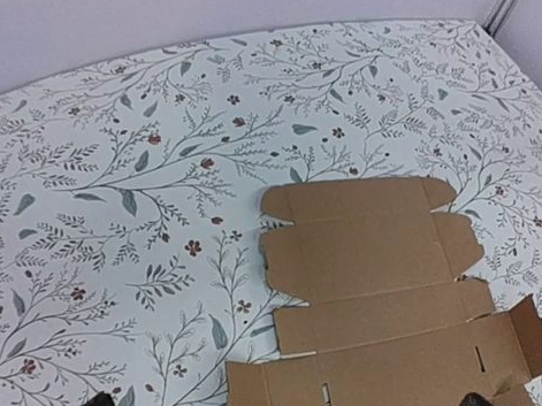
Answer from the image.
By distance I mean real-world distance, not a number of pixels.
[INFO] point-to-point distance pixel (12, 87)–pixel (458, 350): 67.6 centimeters
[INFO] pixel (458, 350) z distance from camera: 36.0 centimeters
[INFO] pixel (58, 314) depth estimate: 33.8 centimeters
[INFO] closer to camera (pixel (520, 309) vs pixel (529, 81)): pixel (520, 309)
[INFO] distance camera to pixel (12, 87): 47.9 centimeters
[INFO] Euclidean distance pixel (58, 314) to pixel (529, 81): 87.3 centimeters
